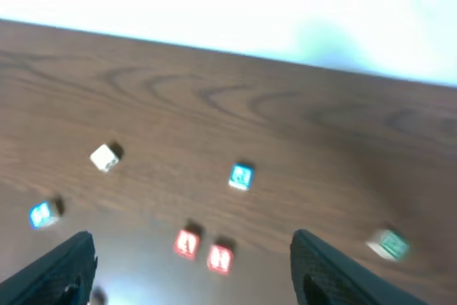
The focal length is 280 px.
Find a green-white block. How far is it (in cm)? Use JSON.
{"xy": [388, 246], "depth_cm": 39.6}
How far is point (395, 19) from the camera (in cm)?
41.8
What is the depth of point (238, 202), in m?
0.46
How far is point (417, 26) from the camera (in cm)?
42.0
